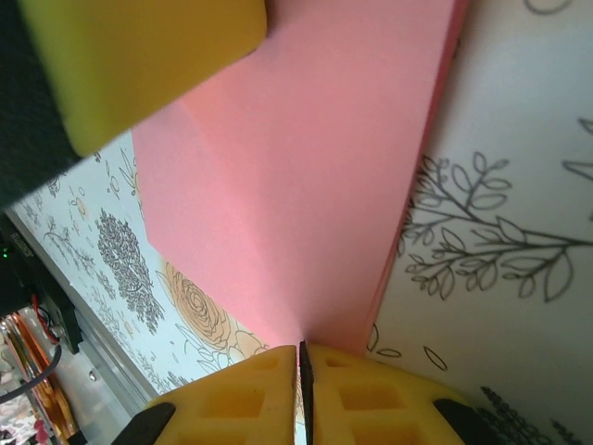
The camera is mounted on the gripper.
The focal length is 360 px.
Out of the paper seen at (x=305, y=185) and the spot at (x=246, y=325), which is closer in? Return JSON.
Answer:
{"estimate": "paper seen at (x=305, y=185)"}
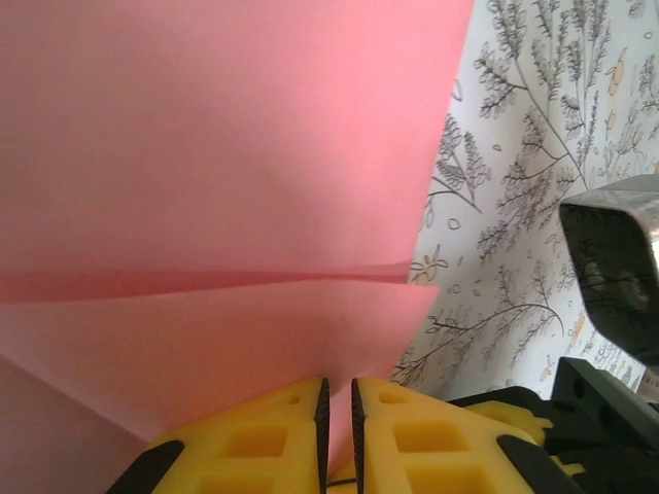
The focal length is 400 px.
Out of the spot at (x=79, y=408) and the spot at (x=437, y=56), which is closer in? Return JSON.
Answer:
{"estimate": "spot at (x=79, y=408)"}
